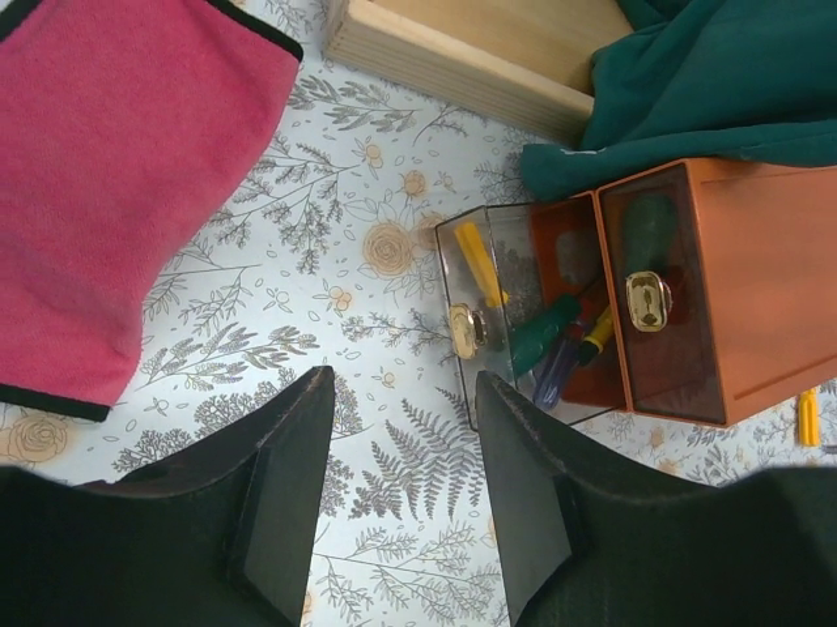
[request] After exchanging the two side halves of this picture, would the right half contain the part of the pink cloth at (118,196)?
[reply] yes
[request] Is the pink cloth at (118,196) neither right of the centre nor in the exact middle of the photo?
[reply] yes
